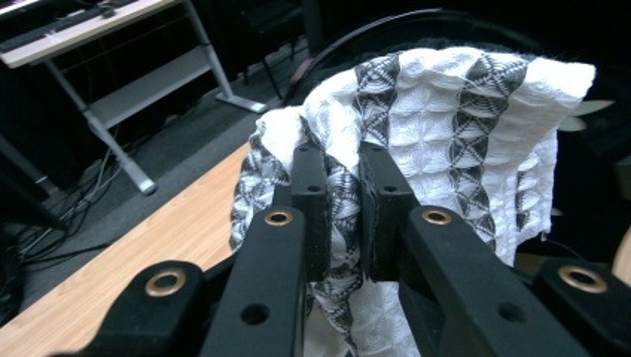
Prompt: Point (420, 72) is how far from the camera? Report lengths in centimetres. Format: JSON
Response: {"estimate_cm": 10}

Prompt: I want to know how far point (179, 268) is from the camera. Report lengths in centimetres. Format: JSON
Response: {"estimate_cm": 6}

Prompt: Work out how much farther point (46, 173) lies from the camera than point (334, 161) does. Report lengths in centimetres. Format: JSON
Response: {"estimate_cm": 157}

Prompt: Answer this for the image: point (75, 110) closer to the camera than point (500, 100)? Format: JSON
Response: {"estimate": false}

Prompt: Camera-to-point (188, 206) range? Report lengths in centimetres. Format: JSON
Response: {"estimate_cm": 45}

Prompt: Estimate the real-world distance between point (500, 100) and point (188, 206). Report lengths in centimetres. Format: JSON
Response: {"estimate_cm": 42}

